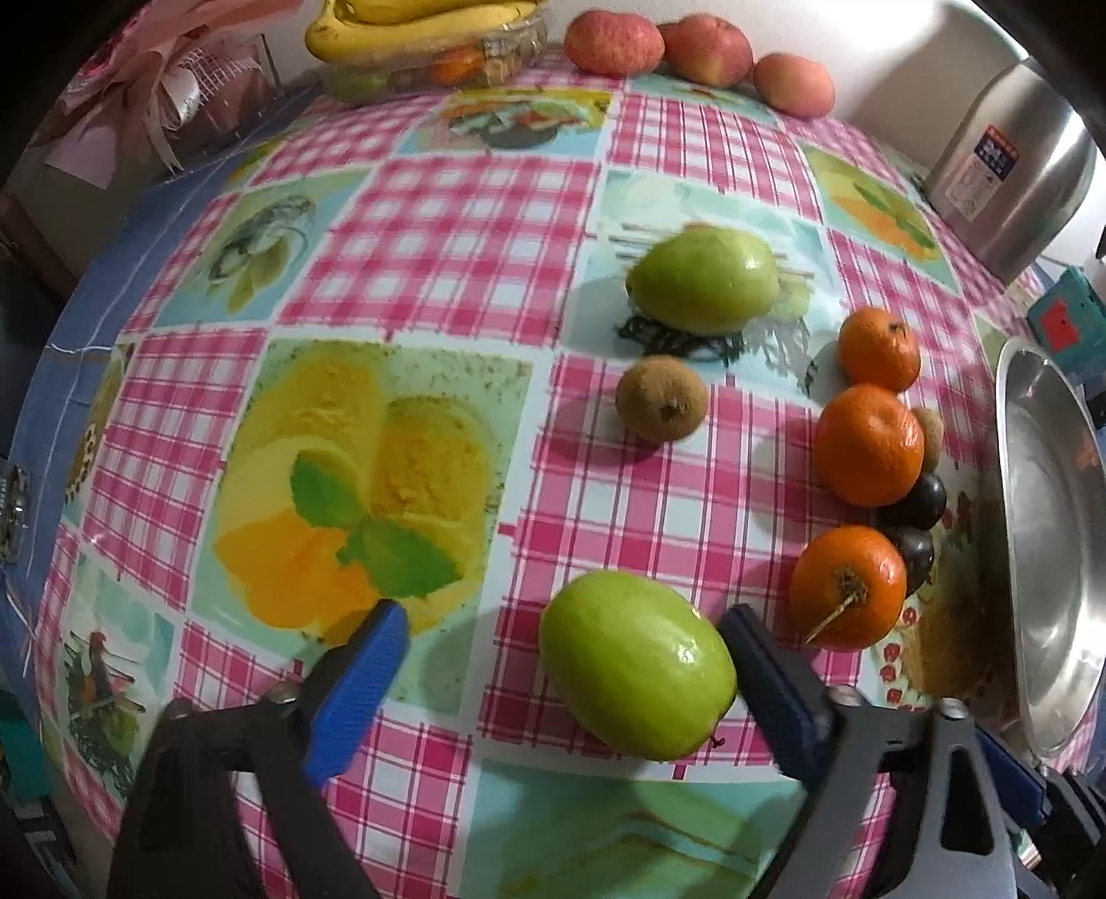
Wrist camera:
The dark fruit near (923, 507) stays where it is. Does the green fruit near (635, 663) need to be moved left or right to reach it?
Right.
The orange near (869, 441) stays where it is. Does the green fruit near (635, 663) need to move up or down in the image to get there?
Up.
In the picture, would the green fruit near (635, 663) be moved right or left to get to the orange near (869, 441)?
Right.
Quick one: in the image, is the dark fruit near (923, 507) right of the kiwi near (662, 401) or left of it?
Right.
